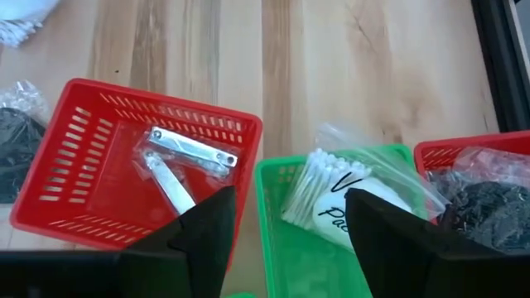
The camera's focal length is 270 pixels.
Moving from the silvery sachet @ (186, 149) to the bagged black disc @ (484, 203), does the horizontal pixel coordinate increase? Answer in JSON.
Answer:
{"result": "yes"}
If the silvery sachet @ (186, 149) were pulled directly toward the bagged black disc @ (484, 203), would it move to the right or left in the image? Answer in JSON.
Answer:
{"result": "right"}
